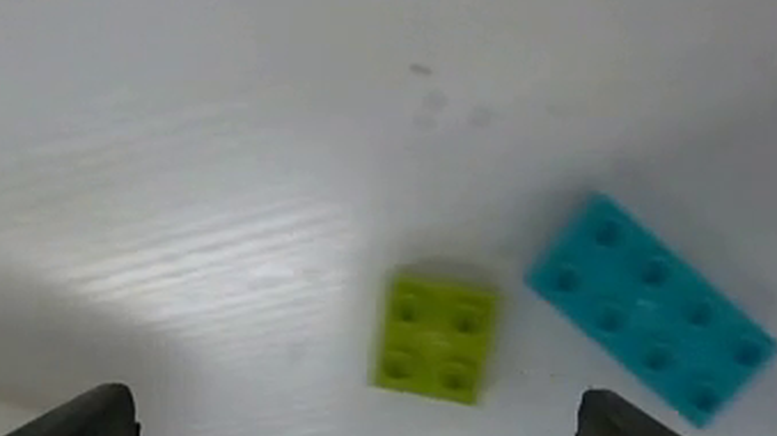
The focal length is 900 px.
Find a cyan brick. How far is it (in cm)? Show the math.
Position in the image: (654, 308)
Endpoints: (560, 233), (741, 389)
Size in pixels = √((741 - 560)² + (389 - 233)²) = 239 px
Real size ≈ 6.3 cm
Distance from the camera = focal length · real size / size in pixels = 900 · 6.3 / 239 = 23.7 cm
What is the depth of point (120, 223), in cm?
27.1
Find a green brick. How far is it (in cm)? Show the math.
Position in the image: (436, 336)
Endpoints: (426, 396), (446, 276)
Size in pixels = √((446 - 426)² + (396 - 276)²) = 122 px
Real size ≈ 3.3 cm
Distance from the camera = focal length · real size / size in pixels = 900 · 3.3 / 122 = 24.3 cm
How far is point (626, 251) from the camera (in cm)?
23.6
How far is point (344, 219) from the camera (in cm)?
26.3
